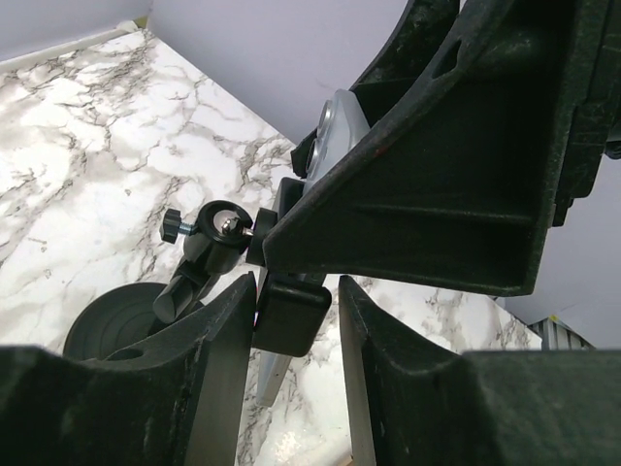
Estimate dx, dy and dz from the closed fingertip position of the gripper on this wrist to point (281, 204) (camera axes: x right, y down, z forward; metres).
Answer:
(-0.008, -0.034, 0.030)

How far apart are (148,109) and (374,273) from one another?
40.2 cm

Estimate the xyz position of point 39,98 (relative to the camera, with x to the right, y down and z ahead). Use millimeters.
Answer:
(-267, -136, 367)

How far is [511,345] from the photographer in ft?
1.695

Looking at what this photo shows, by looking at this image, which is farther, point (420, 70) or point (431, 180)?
point (420, 70)

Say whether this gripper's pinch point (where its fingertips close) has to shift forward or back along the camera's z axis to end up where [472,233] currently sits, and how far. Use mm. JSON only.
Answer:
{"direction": "back", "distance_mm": 39}

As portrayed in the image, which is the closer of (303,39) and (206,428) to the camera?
(206,428)

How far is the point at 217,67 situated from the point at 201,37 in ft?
0.140

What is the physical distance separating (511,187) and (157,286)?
0.285 meters

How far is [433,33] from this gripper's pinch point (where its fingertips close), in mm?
118

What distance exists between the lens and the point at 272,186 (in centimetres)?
45.5

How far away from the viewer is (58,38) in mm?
417

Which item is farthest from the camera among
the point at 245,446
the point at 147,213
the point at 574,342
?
the point at 574,342

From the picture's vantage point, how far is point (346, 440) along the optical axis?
333 millimetres

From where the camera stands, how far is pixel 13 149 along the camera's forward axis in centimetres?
32.7

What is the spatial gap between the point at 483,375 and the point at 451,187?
0.260 ft

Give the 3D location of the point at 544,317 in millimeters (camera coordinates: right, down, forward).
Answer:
(368, 127, 598)

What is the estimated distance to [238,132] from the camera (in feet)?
1.571

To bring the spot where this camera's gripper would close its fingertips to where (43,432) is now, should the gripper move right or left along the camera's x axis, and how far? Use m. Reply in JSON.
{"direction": "left", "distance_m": 0.020}

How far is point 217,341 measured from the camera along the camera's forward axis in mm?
89

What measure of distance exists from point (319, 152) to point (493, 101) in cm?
8.1

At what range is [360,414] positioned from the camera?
0.081 metres

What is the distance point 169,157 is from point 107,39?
197 mm

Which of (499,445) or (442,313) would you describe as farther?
(442,313)

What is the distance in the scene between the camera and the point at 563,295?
1.843 feet

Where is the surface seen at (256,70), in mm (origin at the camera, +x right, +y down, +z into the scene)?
(-77, -228, 517)

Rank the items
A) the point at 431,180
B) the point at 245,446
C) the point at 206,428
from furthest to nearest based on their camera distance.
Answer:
the point at 245,446 → the point at 431,180 → the point at 206,428
